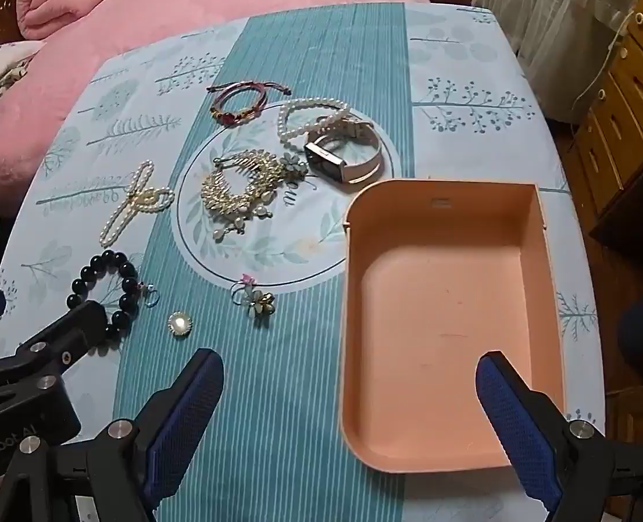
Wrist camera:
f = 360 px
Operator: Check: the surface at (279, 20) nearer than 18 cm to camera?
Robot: no
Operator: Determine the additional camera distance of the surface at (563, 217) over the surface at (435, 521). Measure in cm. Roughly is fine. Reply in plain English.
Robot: 7 cm.
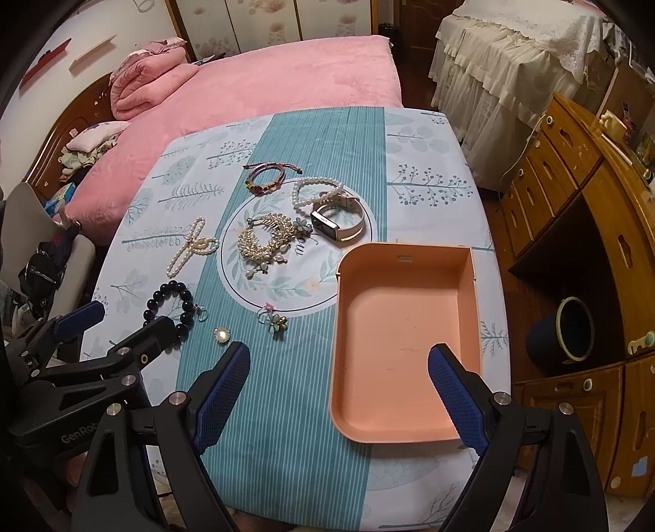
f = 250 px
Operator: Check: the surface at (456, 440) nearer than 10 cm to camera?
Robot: no
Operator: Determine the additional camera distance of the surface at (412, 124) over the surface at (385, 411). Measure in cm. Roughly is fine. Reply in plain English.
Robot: 17 cm.
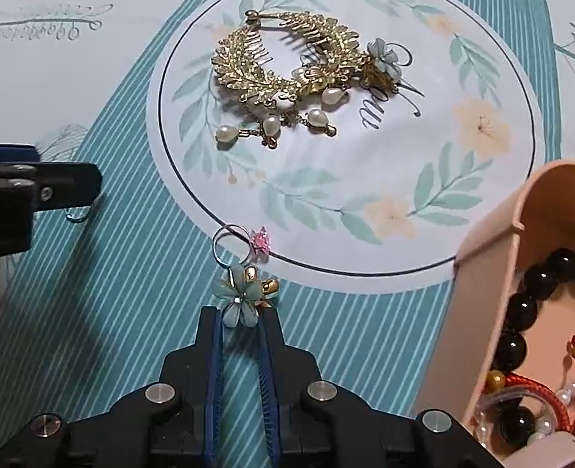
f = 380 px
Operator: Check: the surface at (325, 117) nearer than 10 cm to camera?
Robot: no
